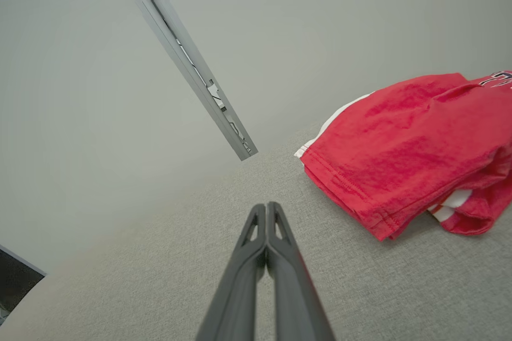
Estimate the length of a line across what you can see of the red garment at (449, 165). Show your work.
Real size ≈ 16.1 cm
Edge pixels: (375, 92), (499, 213)
Size in pixels = sqrt((499 - 375)^2 + (213 - 92)^2) = 173 px
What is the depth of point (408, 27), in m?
0.635
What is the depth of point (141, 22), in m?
0.608
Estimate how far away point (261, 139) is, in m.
0.782
